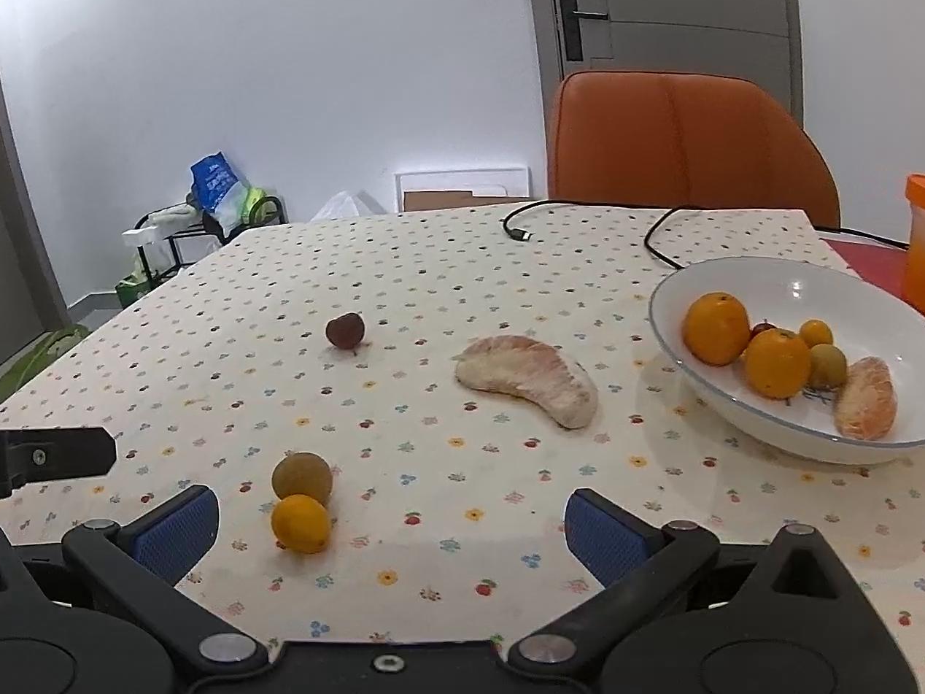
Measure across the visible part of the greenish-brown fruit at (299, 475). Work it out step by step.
Real size ≈ 2.8 cm
Edges: (273, 471), (333, 482)
Size in pixels = √((333 − 273)² + (482 − 471)²) = 61 px
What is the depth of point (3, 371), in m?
2.138
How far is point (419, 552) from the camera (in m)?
0.205
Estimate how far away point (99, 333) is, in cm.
46.1
